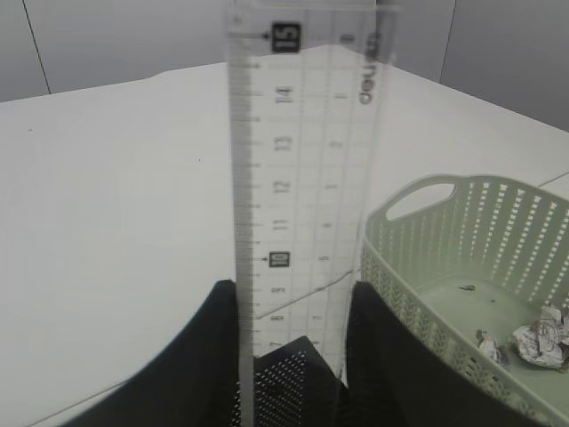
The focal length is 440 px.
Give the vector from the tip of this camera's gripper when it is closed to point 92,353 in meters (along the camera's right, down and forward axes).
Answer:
(-0.134, 0.074, 0.181)

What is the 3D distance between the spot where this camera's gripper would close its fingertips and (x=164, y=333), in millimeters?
224

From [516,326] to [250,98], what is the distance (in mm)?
322

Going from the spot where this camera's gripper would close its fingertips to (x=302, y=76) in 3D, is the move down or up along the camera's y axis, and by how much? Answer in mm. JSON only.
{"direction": "up", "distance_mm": 54}

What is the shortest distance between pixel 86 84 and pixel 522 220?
0.852 metres

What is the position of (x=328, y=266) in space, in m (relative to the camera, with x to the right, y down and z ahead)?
(0.010, 0.016, 0.104)

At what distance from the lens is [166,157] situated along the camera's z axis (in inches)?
21.41

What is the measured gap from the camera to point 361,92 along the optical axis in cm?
8.2

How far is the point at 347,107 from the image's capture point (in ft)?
0.272

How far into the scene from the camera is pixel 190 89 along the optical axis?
74.8cm

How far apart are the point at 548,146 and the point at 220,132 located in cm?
43.7

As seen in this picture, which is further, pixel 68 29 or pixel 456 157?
pixel 68 29

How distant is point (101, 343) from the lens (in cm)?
30.8

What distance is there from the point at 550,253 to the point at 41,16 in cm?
88.4

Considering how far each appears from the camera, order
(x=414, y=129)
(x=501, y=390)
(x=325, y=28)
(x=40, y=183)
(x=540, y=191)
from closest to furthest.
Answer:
(x=325, y=28) < (x=501, y=390) < (x=540, y=191) < (x=40, y=183) < (x=414, y=129)

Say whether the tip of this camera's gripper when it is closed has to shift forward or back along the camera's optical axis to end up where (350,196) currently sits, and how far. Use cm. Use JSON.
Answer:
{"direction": "back", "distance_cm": 2.6}

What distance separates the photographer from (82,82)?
0.894 meters

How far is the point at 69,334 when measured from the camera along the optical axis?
0.314 meters

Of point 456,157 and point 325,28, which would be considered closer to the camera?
point 325,28

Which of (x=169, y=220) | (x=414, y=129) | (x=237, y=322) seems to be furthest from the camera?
(x=414, y=129)

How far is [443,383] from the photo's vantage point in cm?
7.2

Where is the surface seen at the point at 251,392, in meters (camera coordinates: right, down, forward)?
(-0.010, 0.054, 0.123)

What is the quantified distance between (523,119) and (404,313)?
532mm

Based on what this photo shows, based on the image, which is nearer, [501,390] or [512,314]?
[501,390]

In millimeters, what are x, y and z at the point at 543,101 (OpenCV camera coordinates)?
(481, -180, 822)

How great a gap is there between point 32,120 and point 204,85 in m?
0.270

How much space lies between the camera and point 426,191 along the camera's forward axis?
0.483 metres
